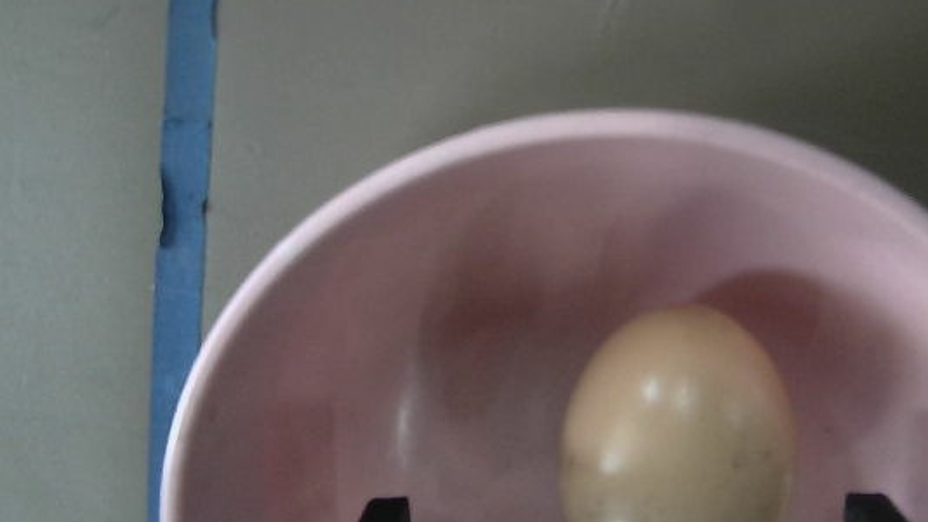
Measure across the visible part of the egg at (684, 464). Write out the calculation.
Actual span ≈ 3.9 cm
Edges: (561, 458), (792, 470)
Span in pixels = √((792 − 561)² + (470 − 458)²) = 231 px
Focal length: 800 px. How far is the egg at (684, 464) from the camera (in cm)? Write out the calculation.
Depth = focal length × actual span / span in pixels = 800 × 3.9 / 231 = 13.5 cm
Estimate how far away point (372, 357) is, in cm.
14.9
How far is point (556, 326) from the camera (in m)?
0.162
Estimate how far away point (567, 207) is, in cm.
13.9
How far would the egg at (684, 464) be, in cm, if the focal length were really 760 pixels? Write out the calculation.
Depth = focal length × actual span / span in pixels = 760 × 3.9 / 231 = 12.8 cm
